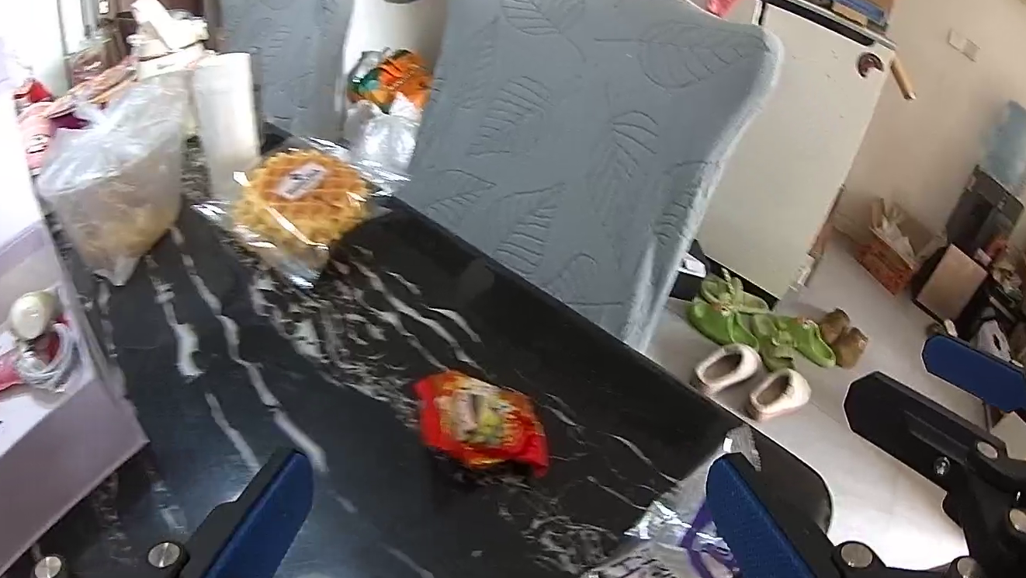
Query: At what distance from the camera does the snack bag at pixel (x=483, y=424) appear? No need to be exact. Answer in a sentence.
Result: It's roughly 21 cm from the lens.
Query: What's the actual width across the snack bag at pixel (x=483, y=424)? No need to be exact. Tell me briefly.
Result: Just about 4 cm.
Query: Length of the snack bag at pixel (x=483, y=424)? No need to be exact. Answer in a sentence.
Result: I'd guess 6 cm.
